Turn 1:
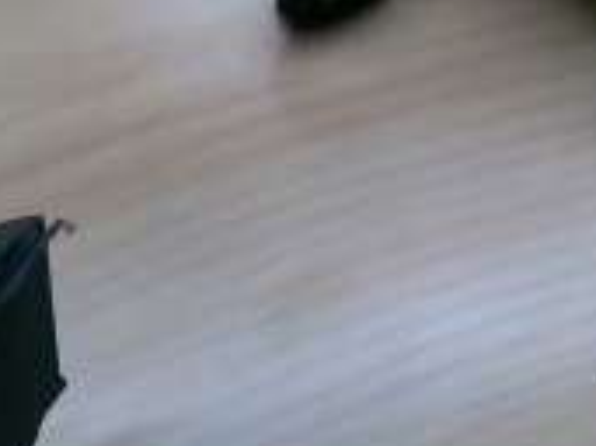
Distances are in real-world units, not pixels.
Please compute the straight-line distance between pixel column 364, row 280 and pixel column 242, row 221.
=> 2.7 centimeters
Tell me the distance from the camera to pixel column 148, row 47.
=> 17.4 centimeters
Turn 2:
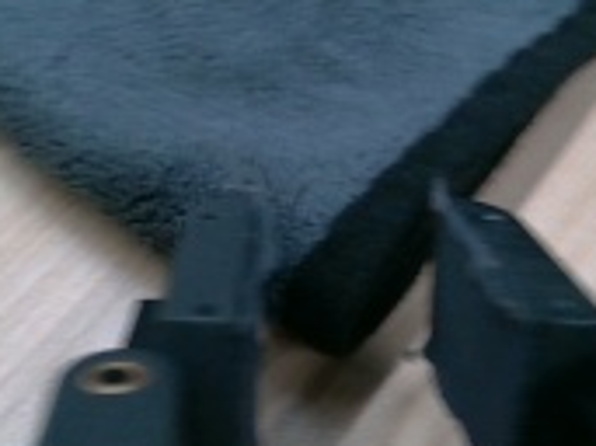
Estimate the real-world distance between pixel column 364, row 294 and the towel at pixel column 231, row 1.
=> 7.3 centimeters
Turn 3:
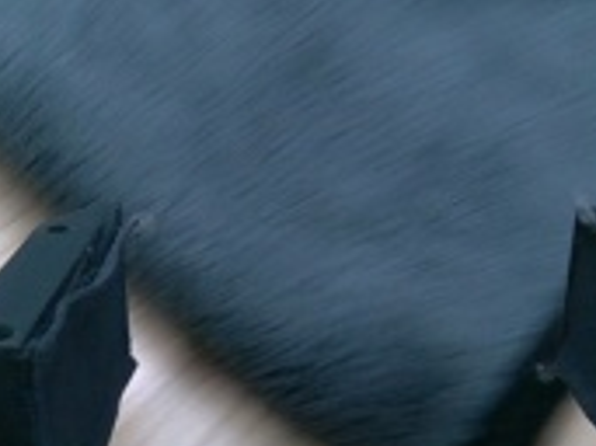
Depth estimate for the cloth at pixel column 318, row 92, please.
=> 16.1 centimeters
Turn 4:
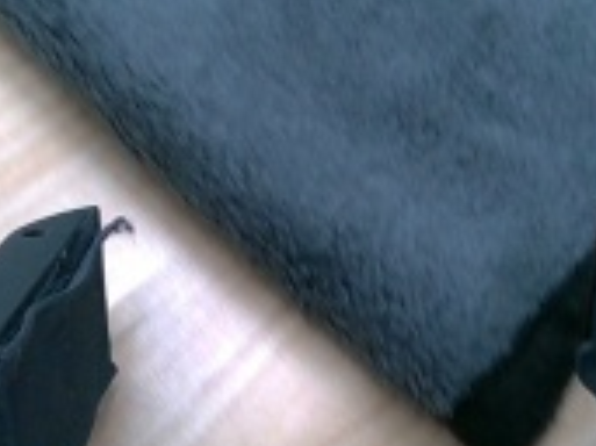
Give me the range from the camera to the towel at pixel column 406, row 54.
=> 12.4 centimeters
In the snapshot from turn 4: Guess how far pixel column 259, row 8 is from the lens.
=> 12.7 centimeters
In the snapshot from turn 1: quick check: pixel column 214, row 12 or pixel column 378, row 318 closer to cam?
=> Pixel column 378, row 318
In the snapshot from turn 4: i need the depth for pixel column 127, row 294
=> 11.3 centimeters
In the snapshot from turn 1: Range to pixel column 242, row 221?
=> 15.2 centimeters
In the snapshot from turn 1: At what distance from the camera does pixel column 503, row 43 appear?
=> 18.4 centimeters
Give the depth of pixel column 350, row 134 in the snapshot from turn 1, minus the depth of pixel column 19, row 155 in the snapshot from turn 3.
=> 2.4 centimeters
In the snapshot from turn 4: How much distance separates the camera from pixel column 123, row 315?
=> 11.1 centimeters
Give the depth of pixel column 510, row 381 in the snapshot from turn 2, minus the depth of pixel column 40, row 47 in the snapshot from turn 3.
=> -8.0 centimeters
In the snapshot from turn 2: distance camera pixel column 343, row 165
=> 11.6 centimeters
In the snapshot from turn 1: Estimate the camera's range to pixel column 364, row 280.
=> 14.8 centimeters
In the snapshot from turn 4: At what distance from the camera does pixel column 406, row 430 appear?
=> 10.7 centimeters
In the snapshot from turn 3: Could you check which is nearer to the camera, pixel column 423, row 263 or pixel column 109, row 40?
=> Pixel column 423, row 263
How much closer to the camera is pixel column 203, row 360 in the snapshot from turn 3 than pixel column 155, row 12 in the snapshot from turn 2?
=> 2.1 centimeters
